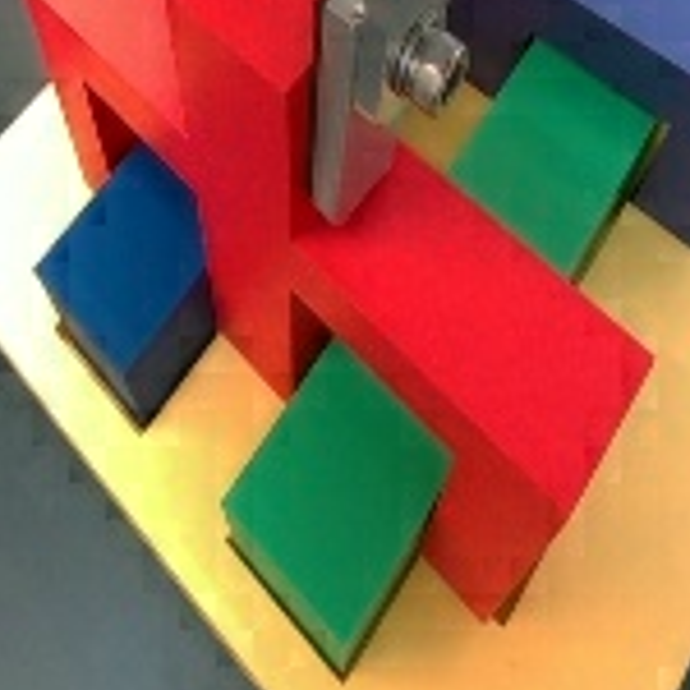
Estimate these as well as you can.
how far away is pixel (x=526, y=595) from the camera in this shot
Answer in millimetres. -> approx. 191 millimetres
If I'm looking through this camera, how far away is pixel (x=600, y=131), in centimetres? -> approx. 20.3 centimetres
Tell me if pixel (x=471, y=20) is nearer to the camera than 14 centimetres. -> nope
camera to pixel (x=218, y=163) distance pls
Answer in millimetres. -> approx. 159 millimetres
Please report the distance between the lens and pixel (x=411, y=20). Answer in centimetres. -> approx. 11.9 centimetres
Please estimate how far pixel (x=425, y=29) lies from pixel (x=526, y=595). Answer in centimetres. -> approx. 11.5 centimetres
